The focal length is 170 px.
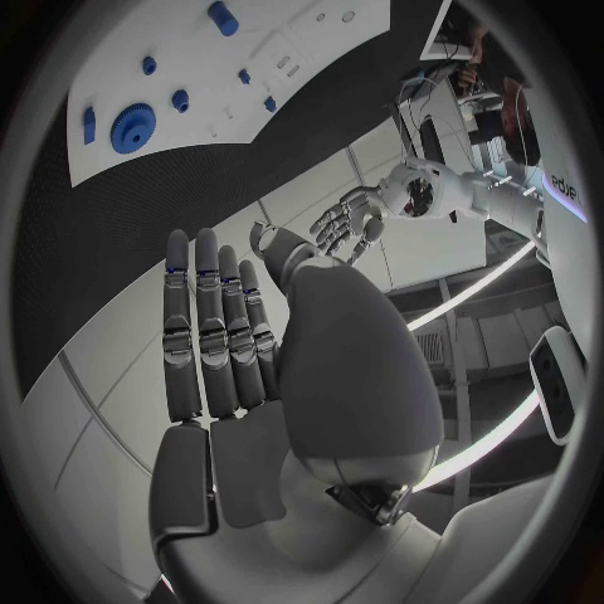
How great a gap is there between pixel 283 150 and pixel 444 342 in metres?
2.90

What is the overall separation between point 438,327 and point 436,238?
1.60 meters

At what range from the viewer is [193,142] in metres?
0.22

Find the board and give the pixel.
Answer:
(291, 57)

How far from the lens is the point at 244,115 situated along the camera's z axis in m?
0.25

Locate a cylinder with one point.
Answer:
(222, 19)

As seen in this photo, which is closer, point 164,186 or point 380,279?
point 164,186

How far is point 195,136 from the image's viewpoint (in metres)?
0.21

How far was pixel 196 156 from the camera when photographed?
0.27 m

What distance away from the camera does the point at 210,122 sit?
0.686ft

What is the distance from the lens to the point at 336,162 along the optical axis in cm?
132.1

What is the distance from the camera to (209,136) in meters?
0.24

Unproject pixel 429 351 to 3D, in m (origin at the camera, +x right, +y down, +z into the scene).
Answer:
(2.043, 0.618, 2.113)

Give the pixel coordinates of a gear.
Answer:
[131,126]

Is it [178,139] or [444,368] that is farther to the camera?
[444,368]

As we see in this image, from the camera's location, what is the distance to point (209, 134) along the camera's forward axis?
0.23 m

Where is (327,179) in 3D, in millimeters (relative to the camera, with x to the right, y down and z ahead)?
(288, -924, 1433)

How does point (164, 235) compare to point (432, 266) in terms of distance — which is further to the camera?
point (432, 266)

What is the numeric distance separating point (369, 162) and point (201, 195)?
137.0 cm

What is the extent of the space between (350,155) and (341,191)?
28.7 cm
